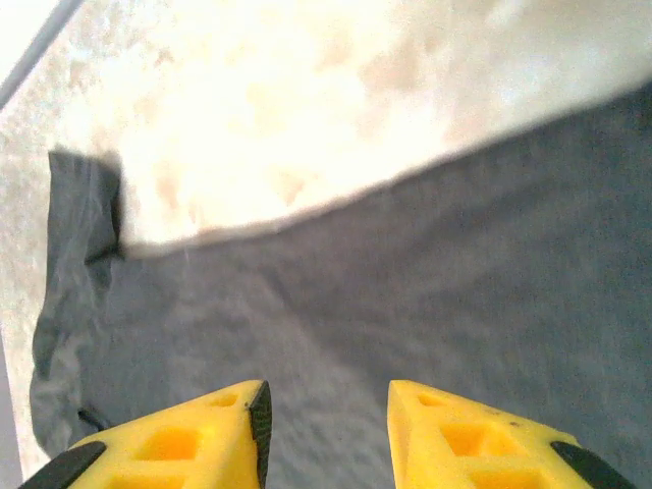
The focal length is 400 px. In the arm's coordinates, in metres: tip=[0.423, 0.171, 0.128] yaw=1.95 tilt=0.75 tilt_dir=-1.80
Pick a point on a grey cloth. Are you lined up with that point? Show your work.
Grey cloth: pixel (487, 279)
Where the gripper would land if lowered straight down: (477, 315)
Offset right in the image ≈ 0.005 m
Offset up in the image ≈ 0.017 m
Image right, in the arm's axes = (cos(yaw), sin(yaw)) = (cos(1.95), sin(1.95)) = (-0.370, 0.929)
Image up, in the arm's axes = (-sin(yaw), cos(yaw)) = (-0.929, -0.370)
Move = offset right * image right + offset up * image up = 0.005 * (-0.370, 0.929) + 0.017 * (-0.929, -0.370) = (-0.018, -0.002) m
Goal = tip + move = (0.423, 0.171) + (-0.018, -0.002) = (0.405, 0.169) m
Distance to move = sqrt((-0.018)^2 + (-0.002)^2) = 0.018 m
Lined up (within 0.02 m)? 0.018 < 0.02, so yes
